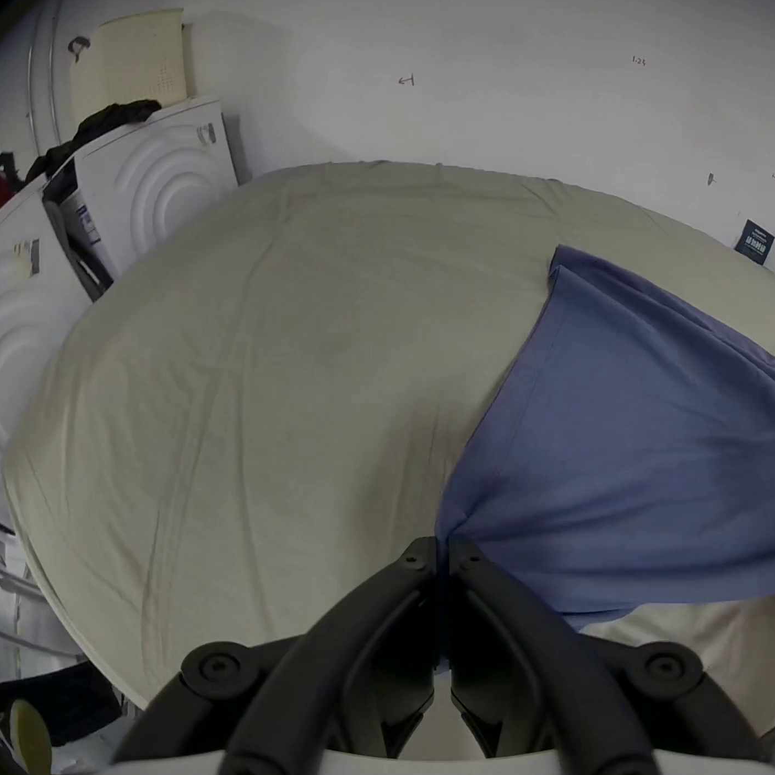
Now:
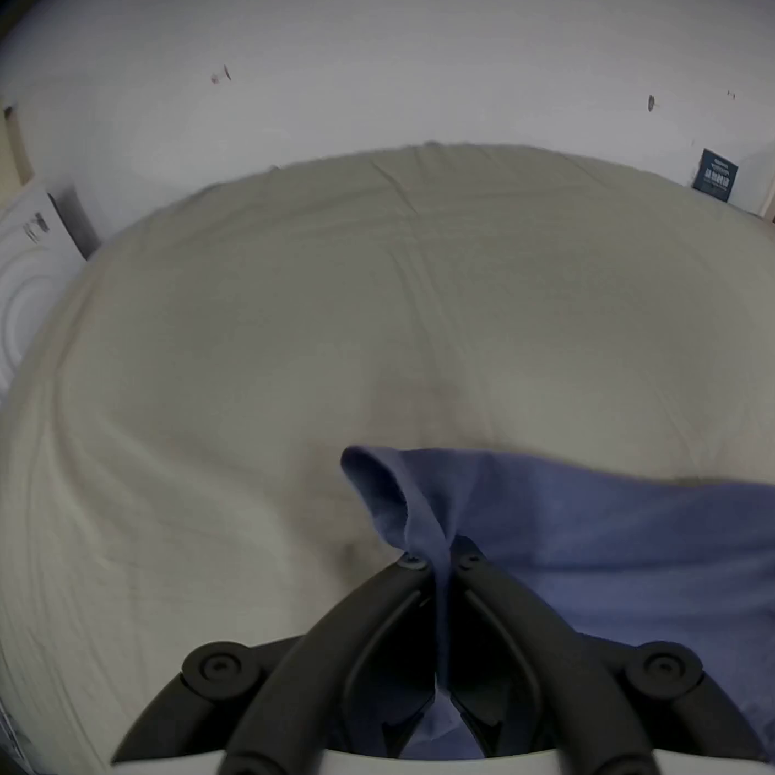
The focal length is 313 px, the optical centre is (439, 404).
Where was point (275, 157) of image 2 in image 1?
[433, 156]
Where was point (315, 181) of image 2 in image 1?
[477, 182]
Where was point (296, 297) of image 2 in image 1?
[505, 237]
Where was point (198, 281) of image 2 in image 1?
[419, 212]
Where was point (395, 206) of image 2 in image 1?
[545, 212]
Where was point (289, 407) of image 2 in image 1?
[521, 274]
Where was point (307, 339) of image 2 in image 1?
[521, 254]
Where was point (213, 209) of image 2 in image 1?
[394, 177]
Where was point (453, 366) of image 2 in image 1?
hidden
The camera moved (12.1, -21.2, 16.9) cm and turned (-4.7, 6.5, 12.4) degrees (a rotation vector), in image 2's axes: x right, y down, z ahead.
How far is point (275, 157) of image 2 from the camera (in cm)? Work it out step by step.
Match in image 1: (433, 156)
Lens distortion: too large to triangulate
Depth ≈ 53.6 cm
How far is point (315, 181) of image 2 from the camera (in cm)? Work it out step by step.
Match in image 1: (477, 182)
Lens distortion: too large to triangulate
Depth ≈ 45.0 cm
